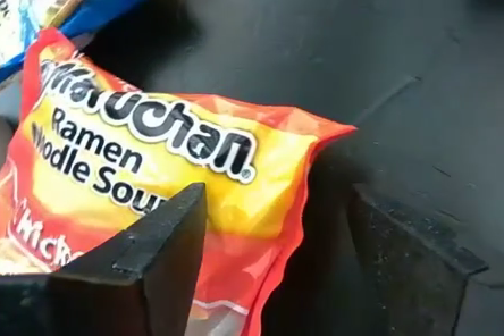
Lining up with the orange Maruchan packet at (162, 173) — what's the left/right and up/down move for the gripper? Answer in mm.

34 mm left, 9 mm up

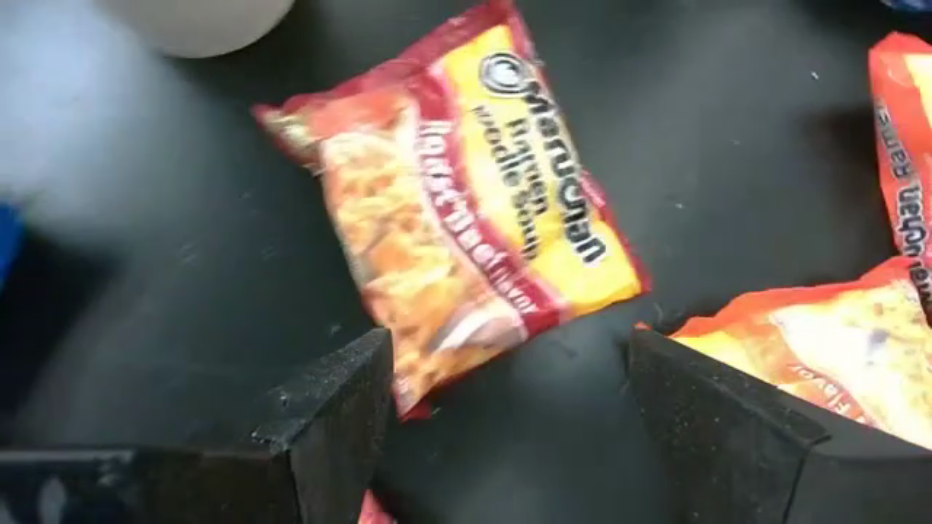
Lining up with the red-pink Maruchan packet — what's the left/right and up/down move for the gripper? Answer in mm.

16 mm left, 13 mm up

